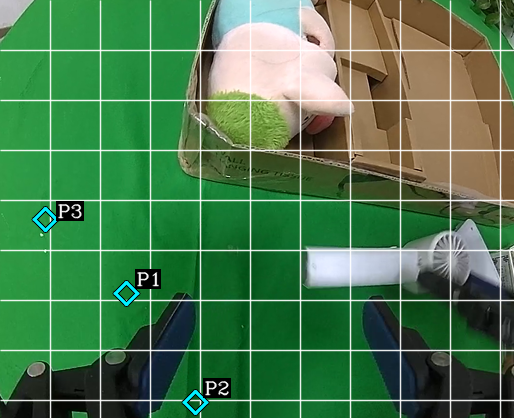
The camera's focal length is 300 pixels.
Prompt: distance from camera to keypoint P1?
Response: 0.202 m

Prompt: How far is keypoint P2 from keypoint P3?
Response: 0.185 m

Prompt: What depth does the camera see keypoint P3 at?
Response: 0.184 m

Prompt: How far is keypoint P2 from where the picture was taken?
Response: 0.200 m

